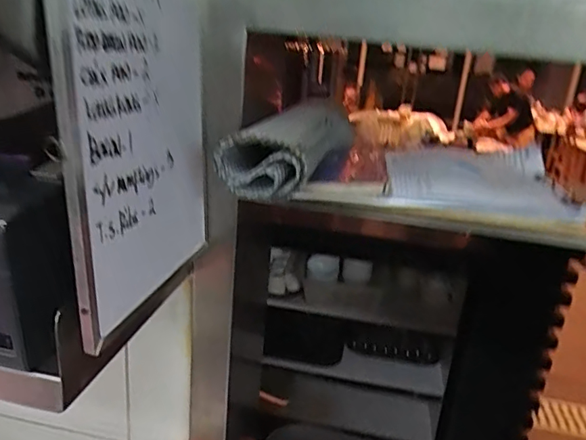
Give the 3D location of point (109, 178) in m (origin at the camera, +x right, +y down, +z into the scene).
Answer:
(-0.129, -0.029, 0.355)

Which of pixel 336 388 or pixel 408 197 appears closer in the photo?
pixel 408 197

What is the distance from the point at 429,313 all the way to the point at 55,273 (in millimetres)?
1711

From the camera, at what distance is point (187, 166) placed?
18.84 inches

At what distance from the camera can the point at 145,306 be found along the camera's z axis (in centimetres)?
42.6

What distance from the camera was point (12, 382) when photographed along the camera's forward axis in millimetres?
368

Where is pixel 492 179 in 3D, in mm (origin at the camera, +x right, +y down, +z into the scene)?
(222, -45, 559)

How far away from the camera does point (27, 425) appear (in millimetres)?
753

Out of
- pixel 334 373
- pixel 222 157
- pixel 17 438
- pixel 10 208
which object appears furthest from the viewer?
pixel 334 373

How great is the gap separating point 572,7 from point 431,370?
169.2cm

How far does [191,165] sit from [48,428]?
512 millimetres

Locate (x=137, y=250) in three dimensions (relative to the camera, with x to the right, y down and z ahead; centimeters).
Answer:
(-12.6, 2.4, 40.8)

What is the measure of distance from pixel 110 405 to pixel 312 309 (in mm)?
1147

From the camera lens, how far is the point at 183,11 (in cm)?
48.1

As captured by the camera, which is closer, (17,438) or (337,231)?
(17,438)

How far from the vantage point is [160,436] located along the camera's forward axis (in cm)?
70.9

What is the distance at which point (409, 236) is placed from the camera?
1.802m

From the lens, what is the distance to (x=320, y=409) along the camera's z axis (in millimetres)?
2032

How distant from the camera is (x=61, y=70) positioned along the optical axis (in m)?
0.335

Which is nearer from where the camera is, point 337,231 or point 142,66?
point 142,66

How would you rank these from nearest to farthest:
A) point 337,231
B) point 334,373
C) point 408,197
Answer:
1. point 408,197
2. point 337,231
3. point 334,373

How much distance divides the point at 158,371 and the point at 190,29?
42.4 centimetres

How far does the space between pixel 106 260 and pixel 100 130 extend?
0.093 meters
